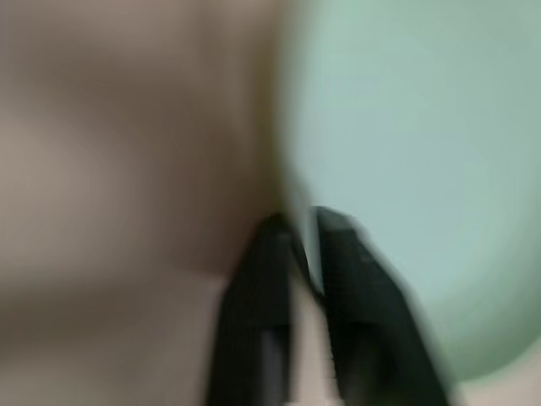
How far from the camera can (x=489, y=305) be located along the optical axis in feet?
0.48

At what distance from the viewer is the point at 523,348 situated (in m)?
0.14

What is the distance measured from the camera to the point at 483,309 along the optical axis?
0.15 m

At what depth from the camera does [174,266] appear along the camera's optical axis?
0.08 m

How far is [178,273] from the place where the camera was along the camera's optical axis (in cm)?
8.1

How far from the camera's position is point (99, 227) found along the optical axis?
0.249 ft

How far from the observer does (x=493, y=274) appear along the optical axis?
0.15 m

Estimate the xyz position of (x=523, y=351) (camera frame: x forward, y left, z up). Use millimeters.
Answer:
(141, -110, -64)

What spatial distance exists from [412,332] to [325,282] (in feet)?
0.07

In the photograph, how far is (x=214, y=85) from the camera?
9.0cm

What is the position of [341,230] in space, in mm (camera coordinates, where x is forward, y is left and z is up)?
(79, -18, -7)

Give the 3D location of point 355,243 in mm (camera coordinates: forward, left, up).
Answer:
(75, -20, -9)

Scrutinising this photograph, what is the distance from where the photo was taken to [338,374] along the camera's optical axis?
70 millimetres
